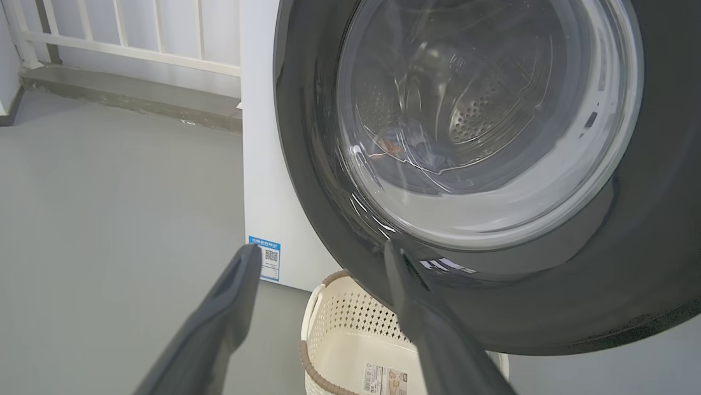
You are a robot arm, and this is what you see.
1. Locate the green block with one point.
This image doesn't seem to have a green block in it.
2. hey which is further back, pixel <397, 188> or the small cream-white perforated plastic basket
Reply in plain English.
Between pixel <397, 188> and the small cream-white perforated plastic basket, the object deeper in the scene is the small cream-white perforated plastic basket.
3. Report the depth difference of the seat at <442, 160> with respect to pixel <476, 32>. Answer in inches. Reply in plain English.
I can't find the seat in this picture.
4. Point to a white railing, then give the depth in inches.
<117, 17>, 41.5 in
5. How far back from the lens is the large white front-loading washing machine at <268, 163> (inches)? Reply in plain English.
The camera is separated from the large white front-loading washing machine at <268, 163> by 19.0 in.
